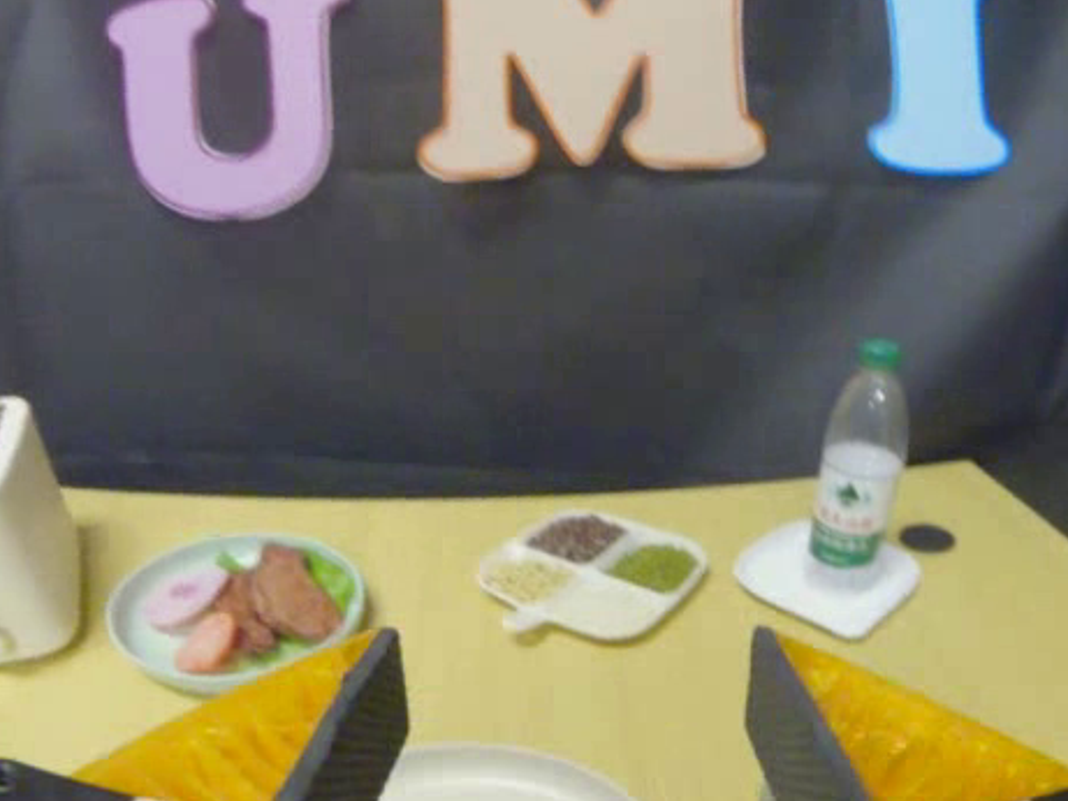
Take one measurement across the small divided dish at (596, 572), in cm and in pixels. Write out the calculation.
Real span ≈ 17.7 cm
Opposite edges: (480, 563), (695, 585)
Apparent span = √((695 - 480)² + (585 - 563)²) = 216 px
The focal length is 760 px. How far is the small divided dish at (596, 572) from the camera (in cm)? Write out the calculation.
Distance = focal length · real span / apparent span = 760 · 17.7 / 216 = 62.3 cm
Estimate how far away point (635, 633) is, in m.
0.536
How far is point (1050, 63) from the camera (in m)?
0.779
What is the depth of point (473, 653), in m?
0.505
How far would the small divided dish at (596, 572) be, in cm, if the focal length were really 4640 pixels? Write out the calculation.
Distance = focal length · real span / apparent span = 4640 · 17.7 / 216 = 380.2 cm
